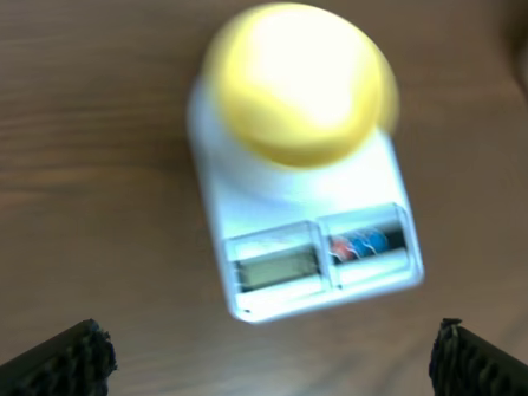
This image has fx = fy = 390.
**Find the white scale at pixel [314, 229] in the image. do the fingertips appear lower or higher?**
lower

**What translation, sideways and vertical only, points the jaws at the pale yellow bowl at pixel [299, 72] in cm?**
right: 1.9 cm, up: 4.0 cm

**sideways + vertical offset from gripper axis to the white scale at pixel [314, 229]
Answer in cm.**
right: 3.1 cm, down: 6.8 cm

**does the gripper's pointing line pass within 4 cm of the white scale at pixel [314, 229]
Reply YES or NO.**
NO

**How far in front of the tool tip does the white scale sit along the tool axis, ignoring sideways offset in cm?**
approx. 18.7 cm

